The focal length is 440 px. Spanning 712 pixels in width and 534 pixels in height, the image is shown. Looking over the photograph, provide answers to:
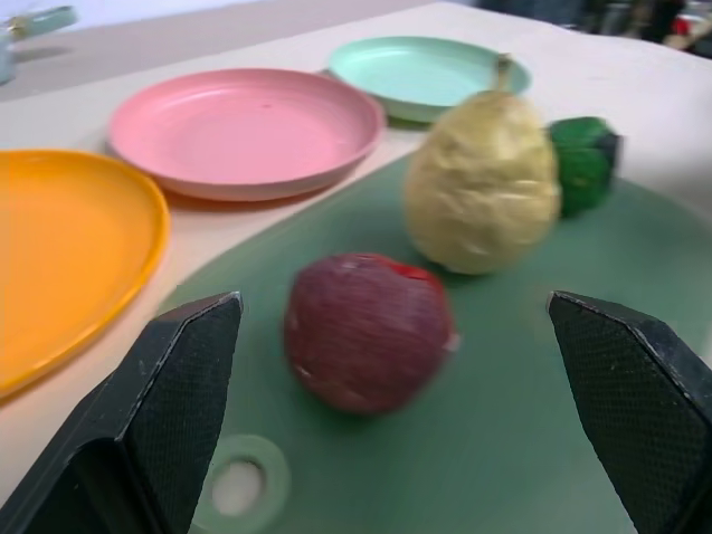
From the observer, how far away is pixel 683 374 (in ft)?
0.207

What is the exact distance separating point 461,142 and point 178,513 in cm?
16.5

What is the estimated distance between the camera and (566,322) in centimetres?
9.4

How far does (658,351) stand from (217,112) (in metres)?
0.365

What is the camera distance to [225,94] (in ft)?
1.243

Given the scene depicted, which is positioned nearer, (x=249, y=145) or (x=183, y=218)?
(x=183, y=218)

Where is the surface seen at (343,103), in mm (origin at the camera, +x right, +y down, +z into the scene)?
(-10, -136, 367)

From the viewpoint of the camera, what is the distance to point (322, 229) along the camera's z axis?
10.04 inches

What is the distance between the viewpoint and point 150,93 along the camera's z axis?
34.0 centimetres

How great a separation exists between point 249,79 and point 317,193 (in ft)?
0.559

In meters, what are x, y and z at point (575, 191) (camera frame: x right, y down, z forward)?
(0.126, -0.044, 0.253)

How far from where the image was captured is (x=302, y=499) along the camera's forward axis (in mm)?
142

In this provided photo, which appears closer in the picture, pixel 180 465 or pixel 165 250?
pixel 180 465

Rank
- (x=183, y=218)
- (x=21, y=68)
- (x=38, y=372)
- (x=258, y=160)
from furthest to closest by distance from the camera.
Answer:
1. (x=21, y=68)
2. (x=258, y=160)
3. (x=183, y=218)
4. (x=38, y=372)

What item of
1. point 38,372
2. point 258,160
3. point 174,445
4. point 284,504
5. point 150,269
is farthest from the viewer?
point 258,160

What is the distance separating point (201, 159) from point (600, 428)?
0.292 metres

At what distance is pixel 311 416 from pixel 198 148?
9.11 inches

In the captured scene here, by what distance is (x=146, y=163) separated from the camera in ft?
0.940

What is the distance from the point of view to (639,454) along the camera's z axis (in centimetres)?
7.0

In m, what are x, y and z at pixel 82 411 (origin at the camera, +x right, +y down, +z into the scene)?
(-0.038, 0.020, 0.060)

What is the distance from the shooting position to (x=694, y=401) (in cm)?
6.0

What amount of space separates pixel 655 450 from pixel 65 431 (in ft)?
0.278

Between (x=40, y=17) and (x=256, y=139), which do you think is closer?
(x=256, y=139)
